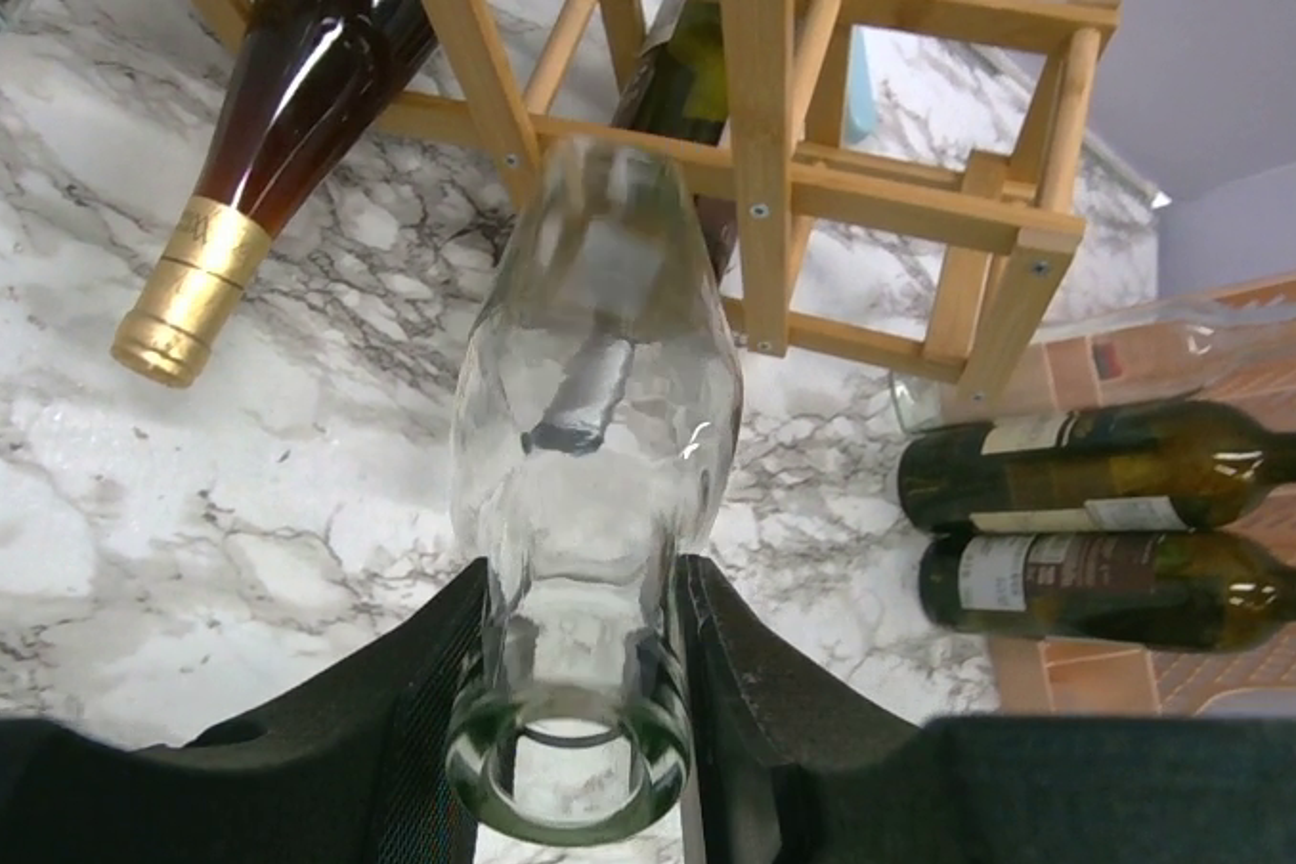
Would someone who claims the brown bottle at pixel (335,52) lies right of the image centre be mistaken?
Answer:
Yes
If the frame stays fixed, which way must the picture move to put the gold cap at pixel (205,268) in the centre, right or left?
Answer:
Right
